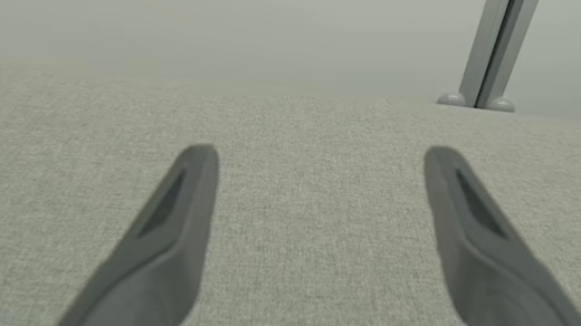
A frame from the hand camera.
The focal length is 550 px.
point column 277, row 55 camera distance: 28.2 inches.
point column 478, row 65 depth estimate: 28.0 inches.
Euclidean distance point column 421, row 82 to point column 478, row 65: 3.1 inches.
